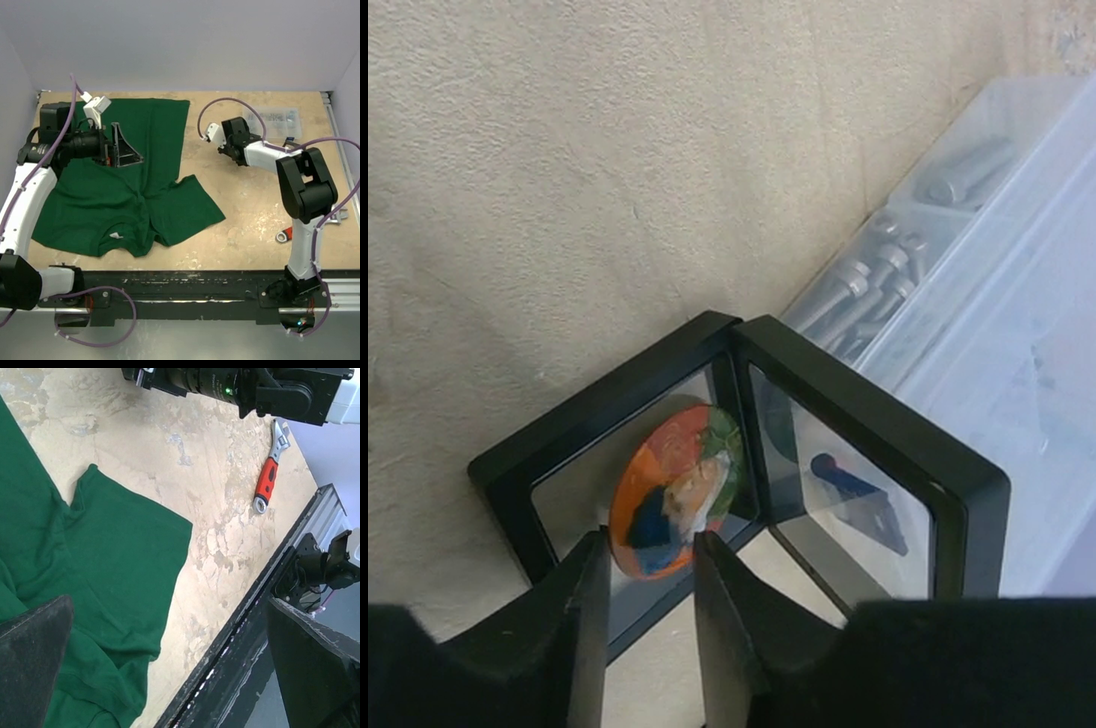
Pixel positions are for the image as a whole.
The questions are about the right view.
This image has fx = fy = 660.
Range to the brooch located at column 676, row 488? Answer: 144 mm
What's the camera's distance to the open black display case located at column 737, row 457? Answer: 157 mm
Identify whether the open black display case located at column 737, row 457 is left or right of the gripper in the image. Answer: right
